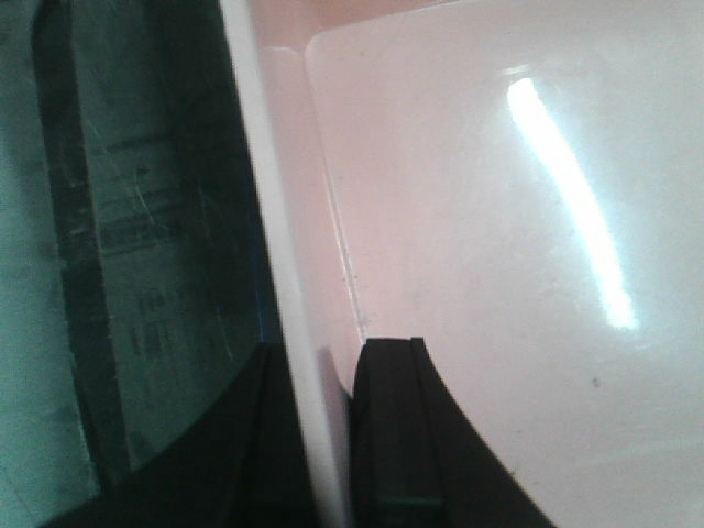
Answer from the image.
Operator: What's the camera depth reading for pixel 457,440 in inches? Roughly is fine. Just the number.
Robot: 3
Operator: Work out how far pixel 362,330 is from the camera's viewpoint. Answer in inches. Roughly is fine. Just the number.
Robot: 7
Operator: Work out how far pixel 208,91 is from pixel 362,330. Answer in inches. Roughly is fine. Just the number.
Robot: 4
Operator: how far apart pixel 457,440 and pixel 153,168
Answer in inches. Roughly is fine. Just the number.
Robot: 7
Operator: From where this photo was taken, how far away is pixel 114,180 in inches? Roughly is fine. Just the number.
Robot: 8
